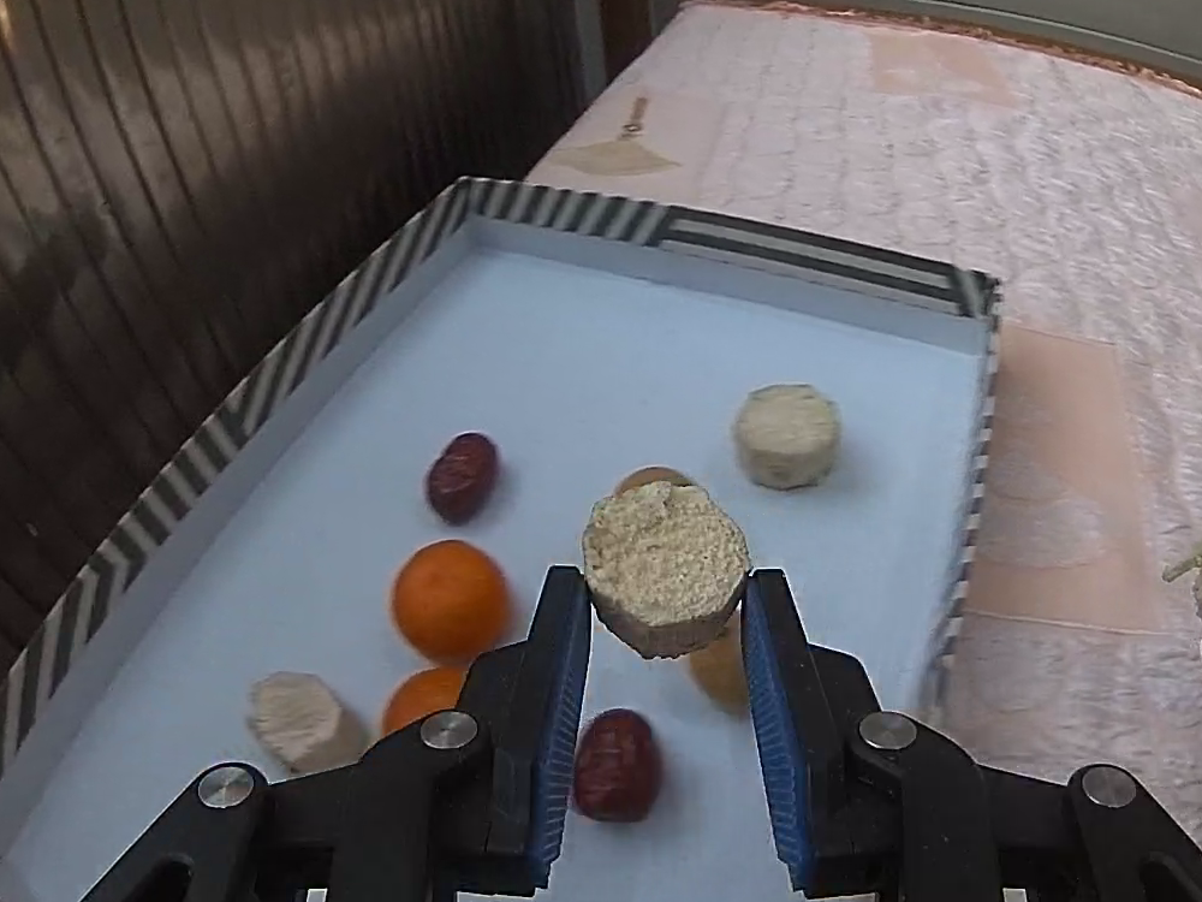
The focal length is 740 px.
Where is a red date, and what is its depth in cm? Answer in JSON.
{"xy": [464, 475], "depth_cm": 21.4}
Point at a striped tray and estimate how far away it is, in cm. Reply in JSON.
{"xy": [552, 217], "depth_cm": 29.6}
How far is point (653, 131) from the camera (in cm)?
40.7
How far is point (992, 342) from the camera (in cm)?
21.6
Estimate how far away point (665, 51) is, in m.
0.510
